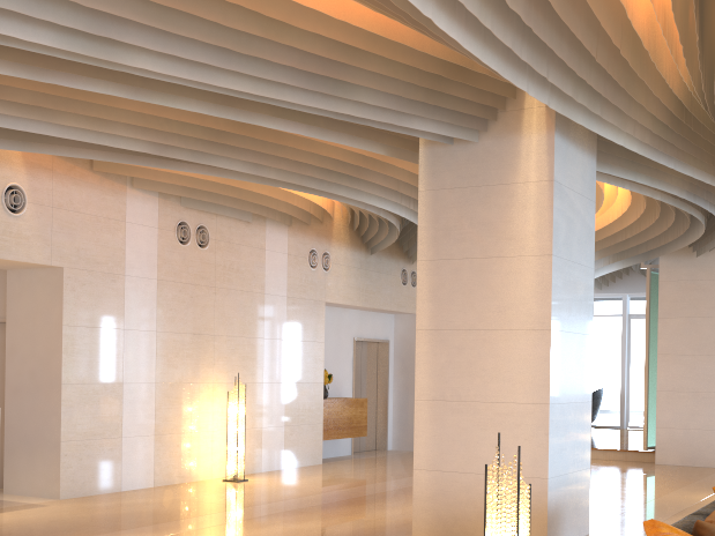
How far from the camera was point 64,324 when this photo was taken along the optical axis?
1136 cm

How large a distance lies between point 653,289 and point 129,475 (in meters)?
10.2

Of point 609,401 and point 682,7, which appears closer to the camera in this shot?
point 682,7

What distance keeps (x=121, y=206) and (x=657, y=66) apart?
6.56 metres

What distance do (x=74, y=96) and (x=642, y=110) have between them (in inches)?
191

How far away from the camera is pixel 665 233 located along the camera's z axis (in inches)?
644

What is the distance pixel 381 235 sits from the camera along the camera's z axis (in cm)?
1646

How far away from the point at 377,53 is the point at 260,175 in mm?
3249

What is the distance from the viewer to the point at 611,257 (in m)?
19.4

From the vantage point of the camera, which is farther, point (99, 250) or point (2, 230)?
point (99, 250)

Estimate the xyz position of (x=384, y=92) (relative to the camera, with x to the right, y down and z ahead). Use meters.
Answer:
(0.21, -1.37, 8.28)

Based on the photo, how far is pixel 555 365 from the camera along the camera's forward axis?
870cm

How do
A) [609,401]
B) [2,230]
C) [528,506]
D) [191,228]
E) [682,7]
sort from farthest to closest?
[609,401] > [191,228] > [2,230] > [682,7] > [528,506]

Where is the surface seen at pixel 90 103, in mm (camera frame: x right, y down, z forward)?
(-2313, -1416, 8998)

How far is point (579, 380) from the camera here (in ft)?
30.5

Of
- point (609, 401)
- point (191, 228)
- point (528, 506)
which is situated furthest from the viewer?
point (609, 401)

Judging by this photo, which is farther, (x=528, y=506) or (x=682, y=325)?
(x=682, y=325)

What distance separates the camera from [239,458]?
13.4 metres

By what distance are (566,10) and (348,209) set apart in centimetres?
901

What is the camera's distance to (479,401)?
886 centimetres

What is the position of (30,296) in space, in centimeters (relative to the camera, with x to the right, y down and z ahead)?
(-373, 32, 1161)

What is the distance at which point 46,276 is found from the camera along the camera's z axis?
11508mm

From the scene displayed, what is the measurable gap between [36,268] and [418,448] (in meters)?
5.15
